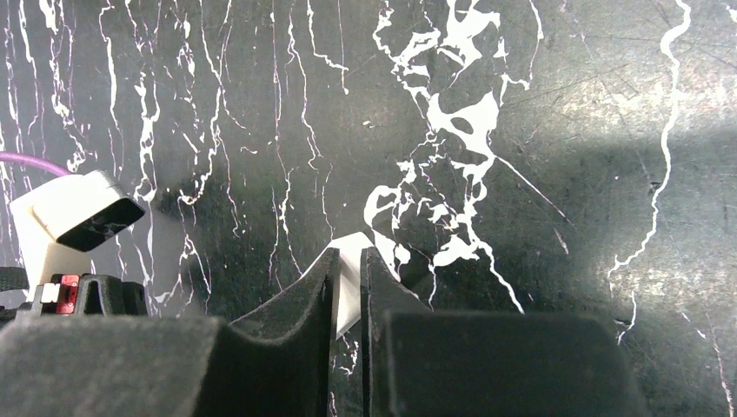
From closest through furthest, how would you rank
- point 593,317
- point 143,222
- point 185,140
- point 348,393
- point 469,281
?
1. point 593,317
2. point 469,281
3. point 348,393
4. point 185,140
5. point 143,222

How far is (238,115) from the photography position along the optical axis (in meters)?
0.206

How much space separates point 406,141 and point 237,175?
0.347 ft

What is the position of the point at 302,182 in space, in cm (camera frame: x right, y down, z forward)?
(-3.4, -1.5, 18.9)

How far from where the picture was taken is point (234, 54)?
20.2 cm

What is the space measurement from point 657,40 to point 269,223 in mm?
177

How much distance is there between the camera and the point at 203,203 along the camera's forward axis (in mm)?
232

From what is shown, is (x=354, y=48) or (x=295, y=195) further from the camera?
(x=295, y=195)

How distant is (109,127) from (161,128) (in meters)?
0.069

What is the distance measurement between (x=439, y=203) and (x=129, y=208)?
0.193 m

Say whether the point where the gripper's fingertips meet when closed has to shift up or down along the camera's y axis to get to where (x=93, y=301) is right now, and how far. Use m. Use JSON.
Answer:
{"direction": "down", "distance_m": 0.029}

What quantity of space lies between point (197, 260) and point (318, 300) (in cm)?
18.0

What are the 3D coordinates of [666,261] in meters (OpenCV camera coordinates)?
(0.093, 0.015, 0.116)

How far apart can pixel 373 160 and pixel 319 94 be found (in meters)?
0.042

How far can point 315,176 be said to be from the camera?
0.183 metres

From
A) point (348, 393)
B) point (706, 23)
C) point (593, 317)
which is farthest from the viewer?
point (348, 393)

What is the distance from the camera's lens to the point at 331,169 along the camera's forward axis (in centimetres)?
17.8

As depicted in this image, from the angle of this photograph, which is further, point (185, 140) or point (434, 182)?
point (185, 140)

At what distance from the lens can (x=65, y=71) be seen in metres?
0.304

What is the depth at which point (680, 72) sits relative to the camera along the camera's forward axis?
0.109 m

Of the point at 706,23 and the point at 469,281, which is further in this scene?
the point at 469,281

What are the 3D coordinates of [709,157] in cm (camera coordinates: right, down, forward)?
(9.9, -1.6, 10.8)

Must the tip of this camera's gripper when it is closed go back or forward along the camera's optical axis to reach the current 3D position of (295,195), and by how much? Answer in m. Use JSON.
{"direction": "forward", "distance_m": 0.043}

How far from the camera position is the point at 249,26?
0.635 ft

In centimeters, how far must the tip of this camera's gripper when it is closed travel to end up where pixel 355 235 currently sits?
2.7

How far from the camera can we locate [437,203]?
0.153 meters

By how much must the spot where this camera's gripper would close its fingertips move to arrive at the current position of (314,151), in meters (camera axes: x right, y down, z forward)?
(-0.019, -0.047, 0.033)
